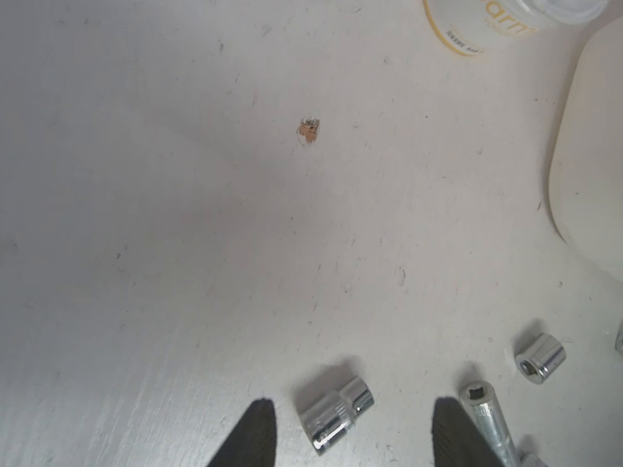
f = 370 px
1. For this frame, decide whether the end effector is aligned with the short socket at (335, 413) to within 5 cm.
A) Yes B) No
B)
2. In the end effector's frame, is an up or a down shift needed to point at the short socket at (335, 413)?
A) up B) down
B)
